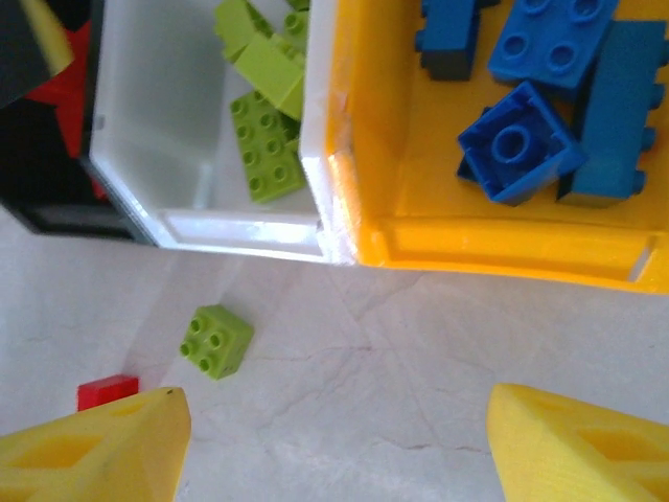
the blue lego near (612,130) left/right of gripper - Right.
the blue brick near (551,39) lateral side vs the fingertips - Right.
lateral correction for the yellow bin near (395,120) - Right.
up-down alignment to the blue lego near (612,130), tool frame - 4.7 centimetres up.
the yellow bin near (395,120) vertical alignment error from the tool axis, hand camera - 4.4 centimetres up.
